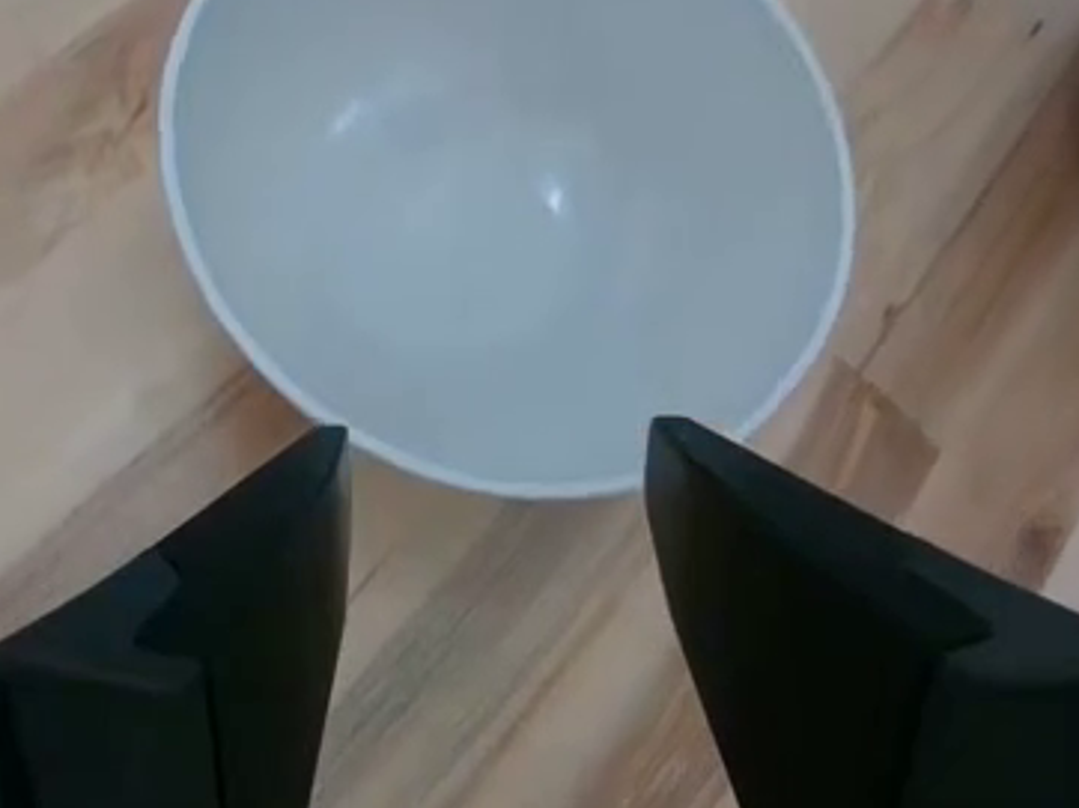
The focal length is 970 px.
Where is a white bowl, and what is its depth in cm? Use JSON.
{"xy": [505, 141], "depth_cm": 27.3}
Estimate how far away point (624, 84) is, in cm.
25.8
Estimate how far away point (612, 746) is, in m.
0.24
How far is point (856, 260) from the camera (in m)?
0.29
